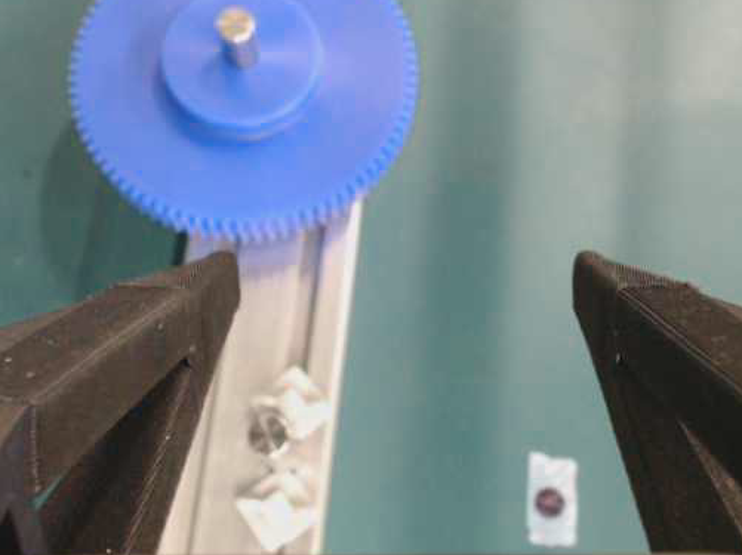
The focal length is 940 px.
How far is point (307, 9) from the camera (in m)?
0.343
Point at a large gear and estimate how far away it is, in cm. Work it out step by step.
Position in the image: (251, 153)
Endpoints: (73, 55), (412, 113)
Size in the image = √((412 − 73)² + (113 − 55)²) = 344 px
Physical size ≈ 12.4 cm
Distance = focal length × physical size / size in the image = 940 × 12.4 / 344 = 33.9 cm
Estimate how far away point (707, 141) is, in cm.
41.2
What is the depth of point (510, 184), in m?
0.400
